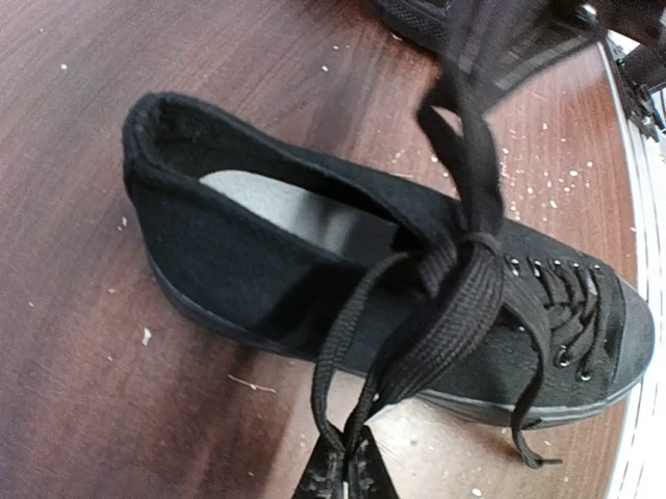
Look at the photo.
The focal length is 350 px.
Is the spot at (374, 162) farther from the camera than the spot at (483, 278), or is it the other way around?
spot at (374, 162)

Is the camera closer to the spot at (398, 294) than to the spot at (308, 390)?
yes

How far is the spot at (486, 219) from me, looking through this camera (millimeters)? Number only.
80

